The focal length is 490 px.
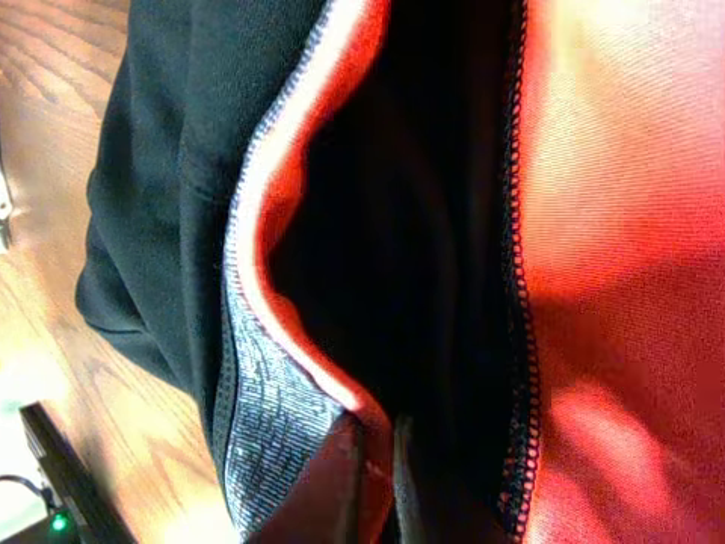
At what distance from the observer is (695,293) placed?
0.281 feet

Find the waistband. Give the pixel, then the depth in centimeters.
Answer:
(624, 302), 9.1 centimeters

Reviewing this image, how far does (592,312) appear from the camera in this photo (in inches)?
3.71

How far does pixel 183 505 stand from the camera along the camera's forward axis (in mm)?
327

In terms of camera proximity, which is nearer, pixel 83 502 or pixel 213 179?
pixel 213 179

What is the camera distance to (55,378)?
20.17 inches

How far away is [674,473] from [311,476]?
0.07 metres

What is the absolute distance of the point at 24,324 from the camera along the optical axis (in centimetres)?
55.2

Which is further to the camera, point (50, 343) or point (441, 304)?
point (50, 343)

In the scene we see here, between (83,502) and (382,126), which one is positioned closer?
(382,126)

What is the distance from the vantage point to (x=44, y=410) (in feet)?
1.96

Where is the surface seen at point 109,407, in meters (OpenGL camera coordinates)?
(-0.200, -0.107, -0.393)

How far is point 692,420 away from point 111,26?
272 millimetres

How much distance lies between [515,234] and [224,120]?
2.42 inches

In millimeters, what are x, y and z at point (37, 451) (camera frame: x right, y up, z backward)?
(-379, -209, -579)

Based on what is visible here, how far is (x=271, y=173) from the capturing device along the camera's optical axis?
3.49 inches

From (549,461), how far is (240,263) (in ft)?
0.25

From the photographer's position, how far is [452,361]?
0.350ft
